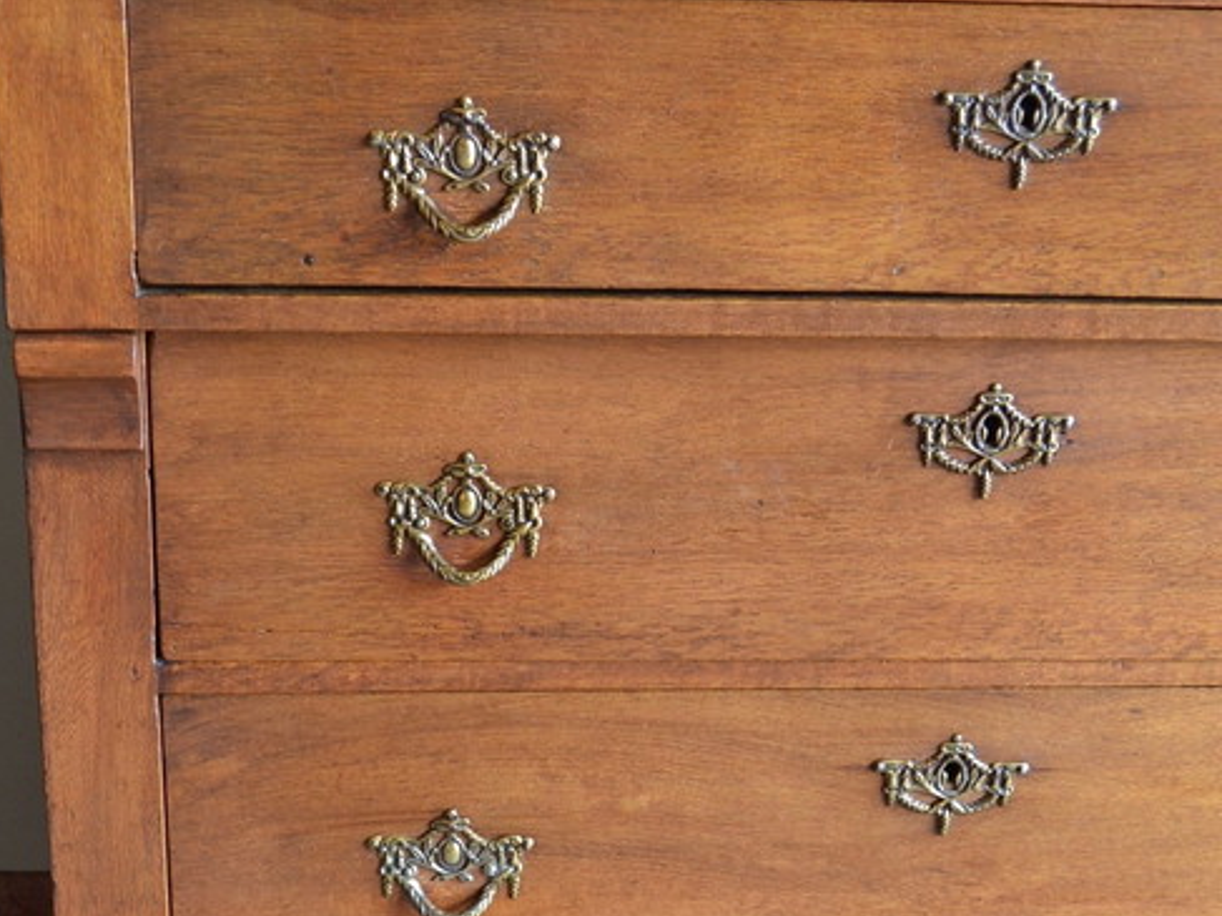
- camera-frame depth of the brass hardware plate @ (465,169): 195.5 cm
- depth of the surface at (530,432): 202.8 cm
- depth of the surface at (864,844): 215.0 cm
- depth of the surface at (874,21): 194.8 cm
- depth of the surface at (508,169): 195.9 cm
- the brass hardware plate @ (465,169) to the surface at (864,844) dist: 51.1 cm
